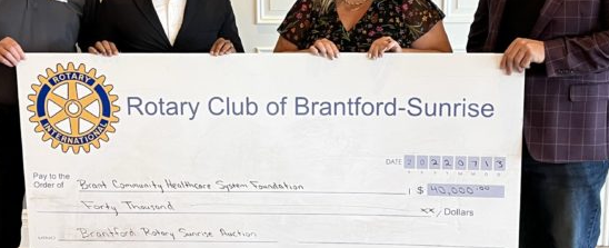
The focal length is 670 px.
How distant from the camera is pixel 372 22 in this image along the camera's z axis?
71.5 inches

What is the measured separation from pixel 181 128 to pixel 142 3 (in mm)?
448

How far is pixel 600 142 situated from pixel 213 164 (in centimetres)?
102

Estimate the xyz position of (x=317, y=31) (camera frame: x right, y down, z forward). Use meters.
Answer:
(0.04, -0.26, 1.88)

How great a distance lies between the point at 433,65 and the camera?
68.8 inches

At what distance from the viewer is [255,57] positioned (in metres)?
1.80

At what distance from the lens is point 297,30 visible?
1924 millimetres

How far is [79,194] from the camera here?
1883 millimetres

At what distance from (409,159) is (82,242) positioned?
97 centimetres

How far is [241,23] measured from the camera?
2900mm

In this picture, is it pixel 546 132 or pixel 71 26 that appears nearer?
pixel 546 132

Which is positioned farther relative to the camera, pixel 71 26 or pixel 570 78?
pixel 71 26

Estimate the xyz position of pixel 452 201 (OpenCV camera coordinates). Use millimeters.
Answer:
(405, 213, 1823)

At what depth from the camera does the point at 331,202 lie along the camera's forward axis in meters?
1.85

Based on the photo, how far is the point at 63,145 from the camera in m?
1.86

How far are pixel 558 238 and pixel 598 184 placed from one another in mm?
180

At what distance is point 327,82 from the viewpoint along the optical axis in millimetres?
1780

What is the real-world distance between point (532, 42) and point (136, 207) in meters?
1.16

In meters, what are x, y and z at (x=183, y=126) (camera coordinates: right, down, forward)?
(-0.33, 0.01, 1.83)

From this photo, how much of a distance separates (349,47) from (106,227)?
0.86 m
